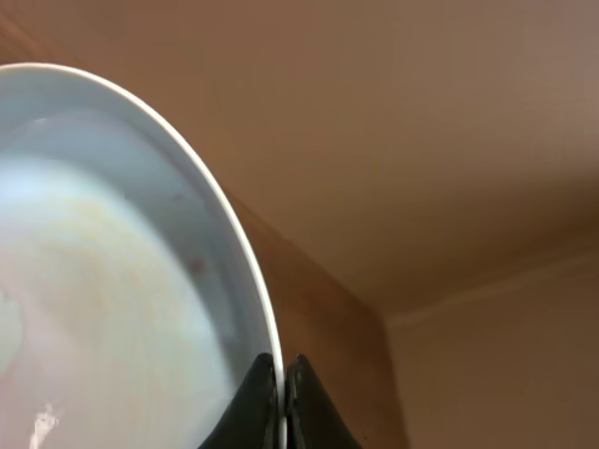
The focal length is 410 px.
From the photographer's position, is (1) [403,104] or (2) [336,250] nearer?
(1) [403,104]

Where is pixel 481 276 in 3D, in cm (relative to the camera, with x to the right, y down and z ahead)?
(36.4, 10.4, 82.8)

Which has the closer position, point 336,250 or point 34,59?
point 34,59

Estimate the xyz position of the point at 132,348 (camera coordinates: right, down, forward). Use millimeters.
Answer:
(-50, 38, 120)

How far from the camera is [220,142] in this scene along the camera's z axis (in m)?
0.540

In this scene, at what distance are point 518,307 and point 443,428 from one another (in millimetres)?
265

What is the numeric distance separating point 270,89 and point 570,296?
0.648 m

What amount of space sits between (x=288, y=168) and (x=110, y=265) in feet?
1.555

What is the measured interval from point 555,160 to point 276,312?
0.471 metres

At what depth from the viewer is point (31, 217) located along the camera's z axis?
0.128 metres

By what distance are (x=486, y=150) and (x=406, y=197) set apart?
0.132 m

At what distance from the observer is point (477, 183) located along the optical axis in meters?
0.638

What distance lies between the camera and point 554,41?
0.469 meters

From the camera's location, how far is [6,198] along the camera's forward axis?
12.9 cm

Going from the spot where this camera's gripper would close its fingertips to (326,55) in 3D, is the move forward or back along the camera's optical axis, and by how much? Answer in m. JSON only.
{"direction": "forward", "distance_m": 0.363}

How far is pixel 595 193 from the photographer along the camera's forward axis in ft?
2.218

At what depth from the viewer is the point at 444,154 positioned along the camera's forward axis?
58.8cm

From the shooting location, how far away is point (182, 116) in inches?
19.86

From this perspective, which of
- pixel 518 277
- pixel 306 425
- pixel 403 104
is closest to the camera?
pixel 306 425

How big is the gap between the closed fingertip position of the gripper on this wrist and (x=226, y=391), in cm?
2.5

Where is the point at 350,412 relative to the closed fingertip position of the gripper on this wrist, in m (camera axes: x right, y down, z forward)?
(0.084, 0.263, 0.550)

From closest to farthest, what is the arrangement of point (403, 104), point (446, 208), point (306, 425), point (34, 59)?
1. point (306, 425)
2. point (34, 59)
3. point (403, 104)
4. point (446, 208)

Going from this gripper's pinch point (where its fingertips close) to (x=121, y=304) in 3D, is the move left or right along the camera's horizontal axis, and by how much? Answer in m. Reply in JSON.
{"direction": "left", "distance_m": 0.050}

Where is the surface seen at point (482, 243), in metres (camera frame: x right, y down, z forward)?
(0.337, 0.036, 0.763)

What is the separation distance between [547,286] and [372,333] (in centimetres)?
34.2

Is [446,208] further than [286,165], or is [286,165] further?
[446,208]

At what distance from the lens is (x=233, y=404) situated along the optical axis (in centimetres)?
6.8
